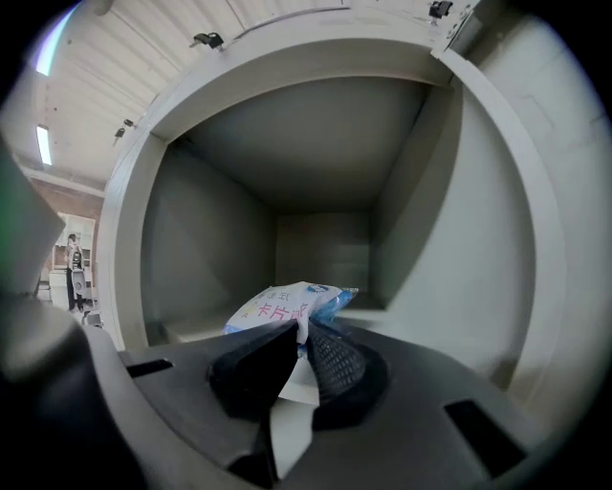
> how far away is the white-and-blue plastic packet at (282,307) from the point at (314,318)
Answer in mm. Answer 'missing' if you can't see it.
34 mm
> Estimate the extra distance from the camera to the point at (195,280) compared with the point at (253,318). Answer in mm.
57 mm
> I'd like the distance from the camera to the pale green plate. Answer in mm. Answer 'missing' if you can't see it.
missing
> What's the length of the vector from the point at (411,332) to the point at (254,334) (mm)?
170 mm
